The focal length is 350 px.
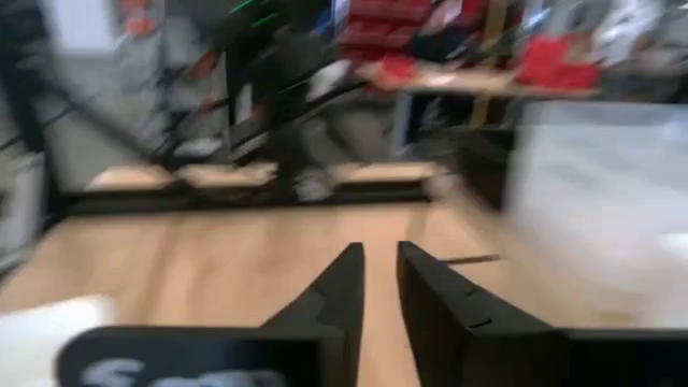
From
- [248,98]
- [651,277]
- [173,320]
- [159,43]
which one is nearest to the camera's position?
[651,277]

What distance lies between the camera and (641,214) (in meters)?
0.21

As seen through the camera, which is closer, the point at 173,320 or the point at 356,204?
the point at 173,320

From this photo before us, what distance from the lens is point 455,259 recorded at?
532mm

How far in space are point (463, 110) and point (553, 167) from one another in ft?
8.77

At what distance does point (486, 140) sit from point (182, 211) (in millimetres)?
486

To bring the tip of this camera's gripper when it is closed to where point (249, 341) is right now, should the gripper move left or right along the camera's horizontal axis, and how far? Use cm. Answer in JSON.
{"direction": "left", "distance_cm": 2.0}

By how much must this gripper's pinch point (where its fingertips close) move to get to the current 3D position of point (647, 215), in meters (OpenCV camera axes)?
(0.174, -0.006, 0.101)

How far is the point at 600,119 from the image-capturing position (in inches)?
9.62

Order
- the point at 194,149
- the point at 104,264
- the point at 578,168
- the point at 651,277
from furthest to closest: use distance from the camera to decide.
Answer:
the point at 194,149 > the point at 104,264 > the point at 578,168 > the point at 651,277

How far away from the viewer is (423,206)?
67.1 centimetres

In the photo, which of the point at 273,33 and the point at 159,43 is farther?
the point at 159,43

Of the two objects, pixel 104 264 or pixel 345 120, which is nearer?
pixel 345 120

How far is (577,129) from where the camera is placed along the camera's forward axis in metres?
0.25

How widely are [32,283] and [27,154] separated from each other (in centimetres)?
18.4

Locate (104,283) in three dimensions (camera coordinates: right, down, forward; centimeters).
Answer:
(-30.1, 11.0, 43.0)

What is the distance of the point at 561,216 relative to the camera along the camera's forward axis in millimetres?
269

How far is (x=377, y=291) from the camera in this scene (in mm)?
457

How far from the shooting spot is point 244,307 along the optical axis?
41.4 centimetres

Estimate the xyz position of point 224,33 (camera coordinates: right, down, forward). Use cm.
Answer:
(-11.3, -15.1, 32.2)

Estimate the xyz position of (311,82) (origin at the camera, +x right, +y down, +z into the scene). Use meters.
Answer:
(-0.034, -0.111, 0.342)

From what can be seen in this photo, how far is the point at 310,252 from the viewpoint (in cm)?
52.1

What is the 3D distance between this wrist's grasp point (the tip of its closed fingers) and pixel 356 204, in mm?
545

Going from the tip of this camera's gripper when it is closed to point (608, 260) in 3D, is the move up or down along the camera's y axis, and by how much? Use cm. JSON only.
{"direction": "down", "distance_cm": 2.7}

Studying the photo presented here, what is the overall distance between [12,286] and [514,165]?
582 millimetres

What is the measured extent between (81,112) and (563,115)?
0.58 m

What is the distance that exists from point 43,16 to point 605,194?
0.66 meters
